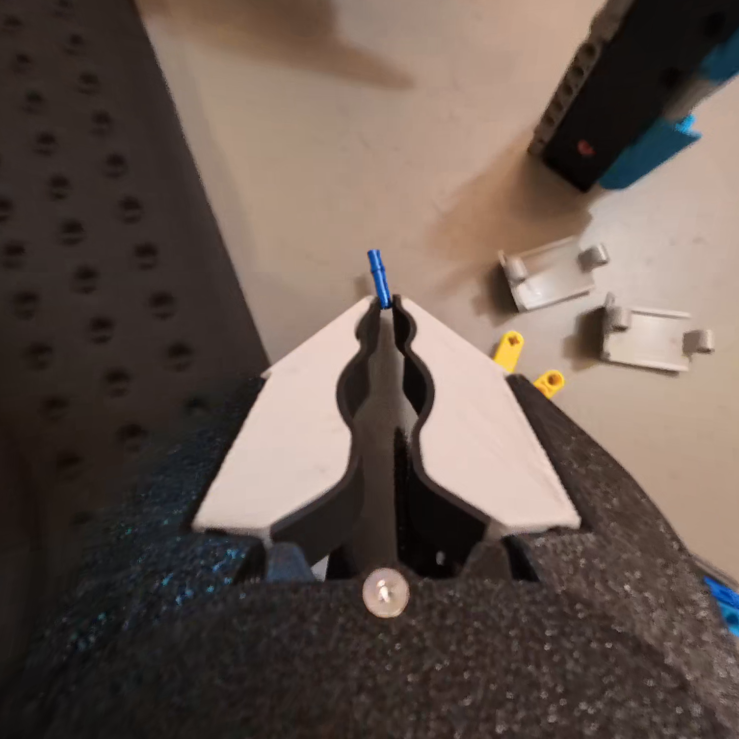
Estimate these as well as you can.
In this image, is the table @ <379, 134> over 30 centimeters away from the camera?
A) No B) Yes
A
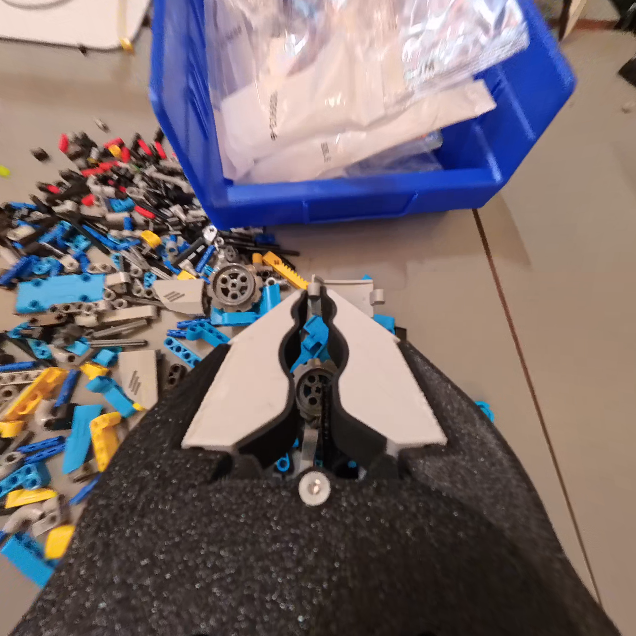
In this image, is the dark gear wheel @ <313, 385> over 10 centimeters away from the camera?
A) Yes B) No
A
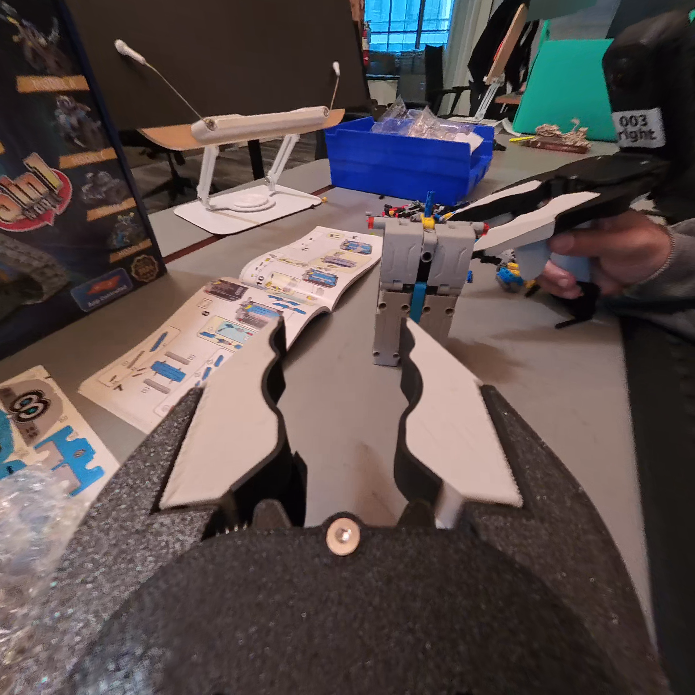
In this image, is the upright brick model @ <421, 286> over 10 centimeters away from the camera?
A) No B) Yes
B
